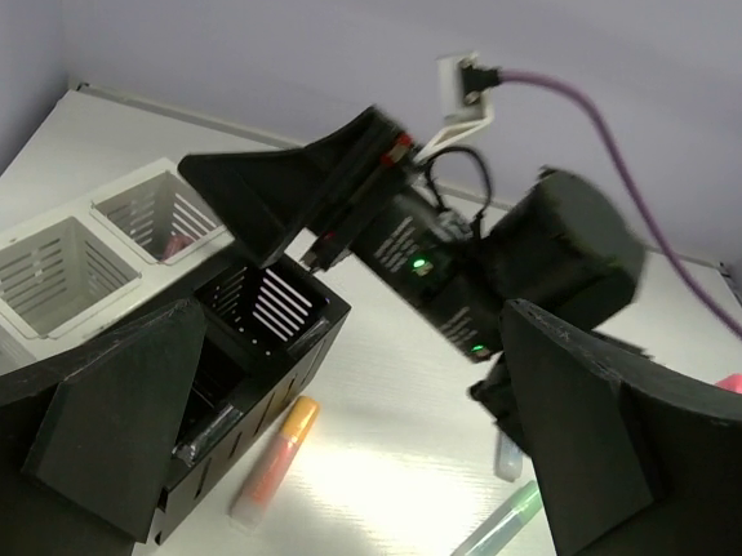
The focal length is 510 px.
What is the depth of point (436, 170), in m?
0.801
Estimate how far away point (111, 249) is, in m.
0.364
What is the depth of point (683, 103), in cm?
71.3
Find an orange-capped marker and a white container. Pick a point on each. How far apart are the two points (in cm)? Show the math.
Orange-capped marker: pixel (261, 485), depth ≈ 40.7 cm
White container: pixel (44, 285), depth ≈ 39.0 cm
Offset in the image plane ≈ 23.2 cm
Depth offset = 40.7 − 39.0 = 1.7 cm
Total distance = √(offset in the image plane² + depth offset²) = √(23.2² + 1.7²) = 23.3 cm
